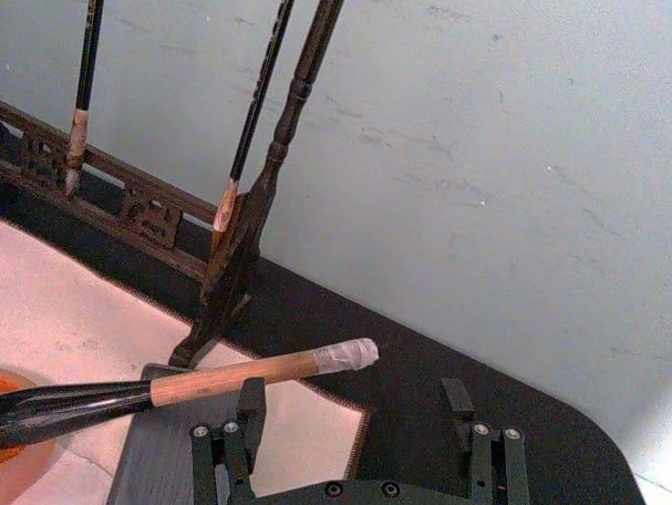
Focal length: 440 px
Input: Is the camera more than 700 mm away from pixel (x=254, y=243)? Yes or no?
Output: no
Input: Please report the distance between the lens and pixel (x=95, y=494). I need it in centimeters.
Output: 21.9 cm
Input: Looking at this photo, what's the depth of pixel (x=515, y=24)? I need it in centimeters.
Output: 35.6 cm
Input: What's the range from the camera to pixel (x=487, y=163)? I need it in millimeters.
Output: 400 mm
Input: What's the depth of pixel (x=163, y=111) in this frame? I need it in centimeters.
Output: 46.9 cm
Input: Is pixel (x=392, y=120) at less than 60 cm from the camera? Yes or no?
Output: yes
